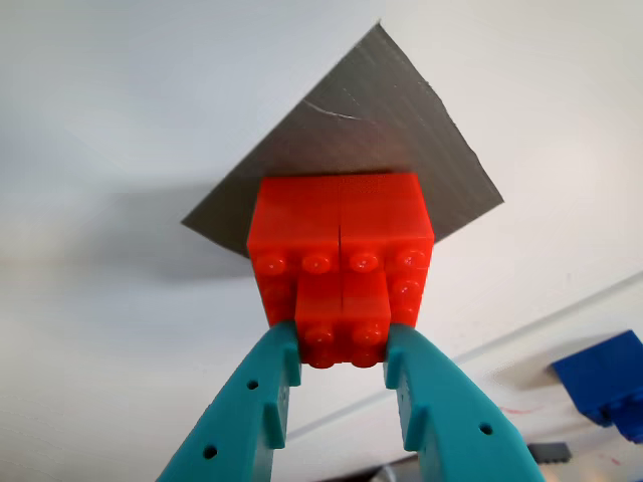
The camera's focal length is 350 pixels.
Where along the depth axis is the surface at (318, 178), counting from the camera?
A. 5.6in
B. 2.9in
B.
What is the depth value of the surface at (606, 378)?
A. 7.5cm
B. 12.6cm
B.
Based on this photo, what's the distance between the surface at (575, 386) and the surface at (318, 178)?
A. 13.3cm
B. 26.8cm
A.
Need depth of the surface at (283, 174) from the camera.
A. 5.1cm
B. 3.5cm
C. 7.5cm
C.
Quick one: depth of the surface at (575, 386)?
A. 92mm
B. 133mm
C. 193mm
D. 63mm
B.
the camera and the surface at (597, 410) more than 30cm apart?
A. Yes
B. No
B.
